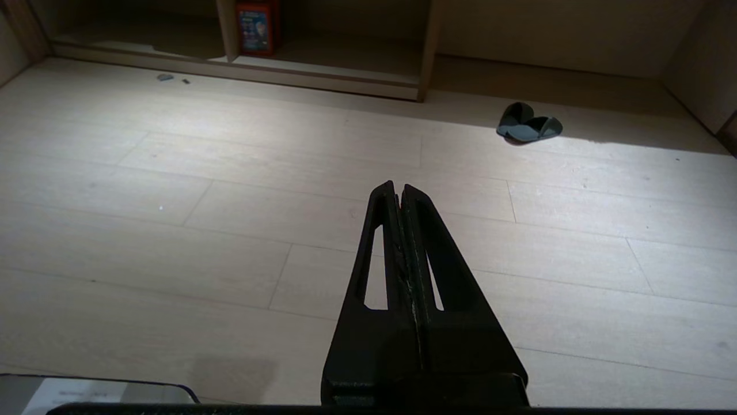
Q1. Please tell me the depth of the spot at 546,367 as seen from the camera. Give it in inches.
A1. 29.8 inches

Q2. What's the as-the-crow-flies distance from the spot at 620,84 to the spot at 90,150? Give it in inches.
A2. 87.1 inches

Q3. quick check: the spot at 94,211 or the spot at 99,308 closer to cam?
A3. the spot at 99,308

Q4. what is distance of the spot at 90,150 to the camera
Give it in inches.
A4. 45.8 inches

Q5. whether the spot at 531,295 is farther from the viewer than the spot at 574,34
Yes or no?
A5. no

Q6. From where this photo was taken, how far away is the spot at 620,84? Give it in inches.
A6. 69.9 inches

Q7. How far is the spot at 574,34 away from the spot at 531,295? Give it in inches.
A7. 57.8 inches

